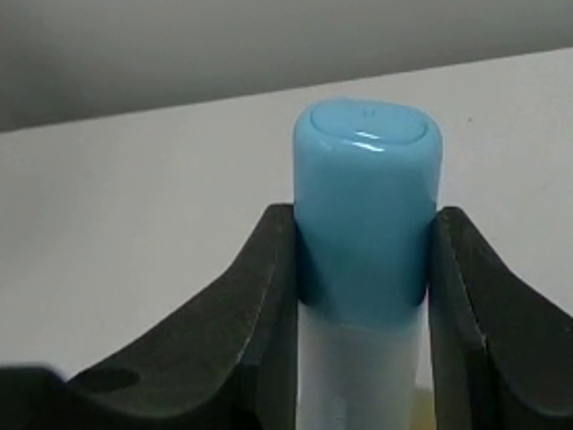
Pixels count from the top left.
The point at (472, 282) lies at roughly 0.11 metres from the camera.
The point at (288, 311) lies at roughly 0.11 metres from the camera.
The point at (321, 247) lies at roughly 0.14 metres from the camera.
The point at (269, 79) lies at roughly 0.54 metres from the camera.
